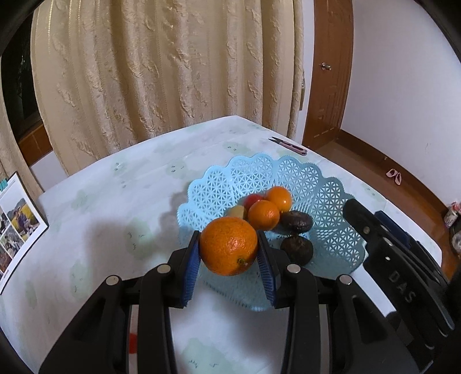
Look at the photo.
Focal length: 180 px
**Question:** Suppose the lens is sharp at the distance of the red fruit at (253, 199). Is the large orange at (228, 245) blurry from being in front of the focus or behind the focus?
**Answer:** In front of the focus

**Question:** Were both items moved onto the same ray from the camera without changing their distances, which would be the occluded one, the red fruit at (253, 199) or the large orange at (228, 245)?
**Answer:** The red fruit

